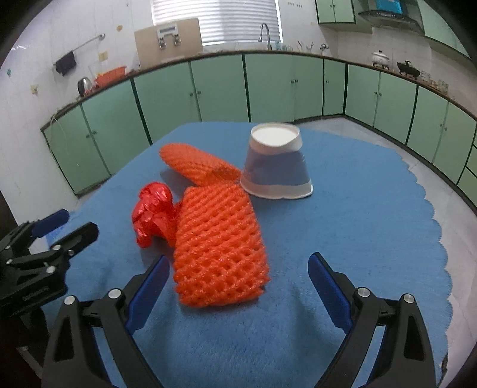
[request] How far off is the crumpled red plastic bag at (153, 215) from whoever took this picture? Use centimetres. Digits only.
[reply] 15.6
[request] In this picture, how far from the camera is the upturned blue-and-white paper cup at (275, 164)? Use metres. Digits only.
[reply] 0.168
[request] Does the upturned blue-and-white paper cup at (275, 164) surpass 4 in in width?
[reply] No.
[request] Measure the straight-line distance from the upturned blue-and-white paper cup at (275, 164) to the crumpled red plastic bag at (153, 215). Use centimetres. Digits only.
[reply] 12.3
